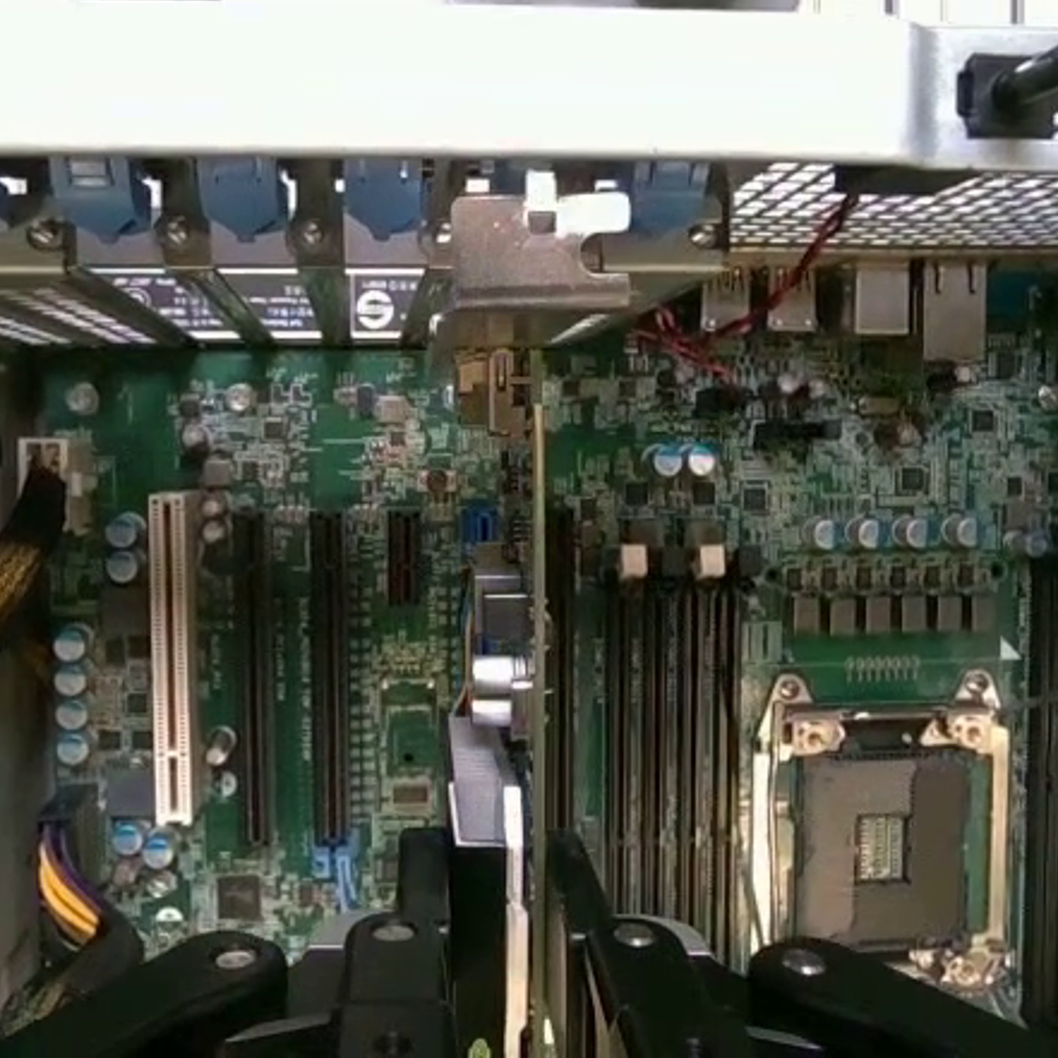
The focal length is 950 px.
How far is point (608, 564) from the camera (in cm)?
26.1
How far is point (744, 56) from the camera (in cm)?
10.5
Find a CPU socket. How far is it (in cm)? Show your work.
Pixel: (874, 831)
Endpoints: (752, 828), (1008, 828)
Size in the image = 1008 − 752 = 256 px
True size ≈ 7.6 cm
Depth = focal length × true size ÷ size in the image = 950 × 7.6 ÷ 256 = 28.2 cm
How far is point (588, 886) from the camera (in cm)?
11.1
